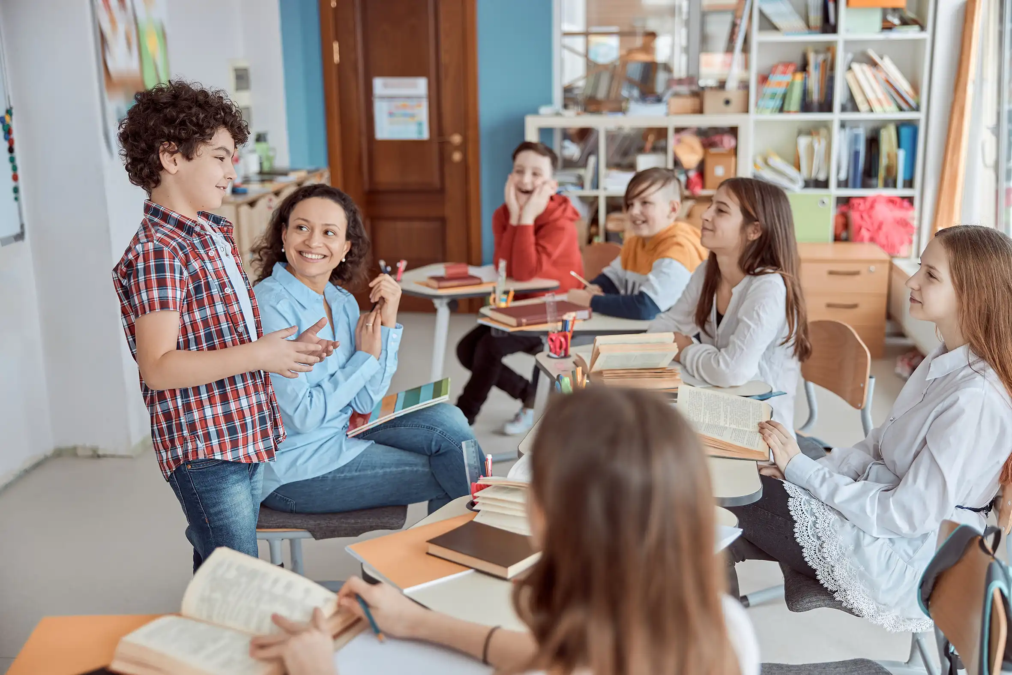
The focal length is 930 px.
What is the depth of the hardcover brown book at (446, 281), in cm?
378.9
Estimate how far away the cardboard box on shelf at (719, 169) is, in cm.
545.3
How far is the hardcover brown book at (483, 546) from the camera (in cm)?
150.4
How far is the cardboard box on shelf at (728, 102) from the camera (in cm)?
544.1
